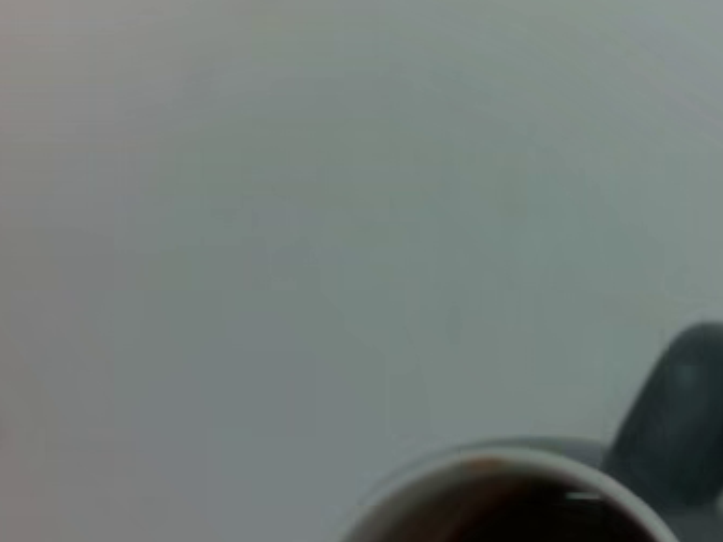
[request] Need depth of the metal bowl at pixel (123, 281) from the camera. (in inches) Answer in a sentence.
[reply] The camera can't see the metal bowl from here.
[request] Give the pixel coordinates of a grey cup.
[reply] (691, 409)
